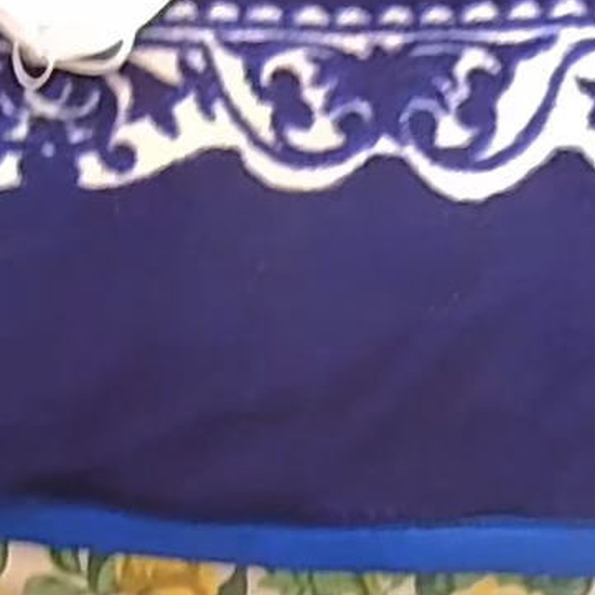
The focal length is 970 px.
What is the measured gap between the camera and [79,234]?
0.508 meters

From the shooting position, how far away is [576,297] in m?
0.504

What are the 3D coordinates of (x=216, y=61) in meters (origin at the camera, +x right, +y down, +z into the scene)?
(-0.043, -0.124, 0.501)

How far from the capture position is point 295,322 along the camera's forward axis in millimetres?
507

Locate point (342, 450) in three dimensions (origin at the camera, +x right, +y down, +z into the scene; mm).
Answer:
(22, 75, 509)

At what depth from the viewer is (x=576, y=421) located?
1.664 feet

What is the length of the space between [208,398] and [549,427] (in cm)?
17.1

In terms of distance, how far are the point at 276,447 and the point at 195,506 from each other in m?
0.051

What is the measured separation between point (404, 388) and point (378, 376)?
0.047 feet

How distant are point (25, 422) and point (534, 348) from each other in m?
0.261

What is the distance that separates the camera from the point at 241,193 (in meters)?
0.507

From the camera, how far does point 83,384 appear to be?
19.90 inches

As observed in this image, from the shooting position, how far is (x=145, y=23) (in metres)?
0.493

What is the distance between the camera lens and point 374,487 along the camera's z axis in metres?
0.511

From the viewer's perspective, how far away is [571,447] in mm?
507

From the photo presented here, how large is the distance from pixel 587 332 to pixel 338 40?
0.195 meters

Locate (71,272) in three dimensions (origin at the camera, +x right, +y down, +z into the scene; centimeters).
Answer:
(-11.8, -1.4, 50.8)
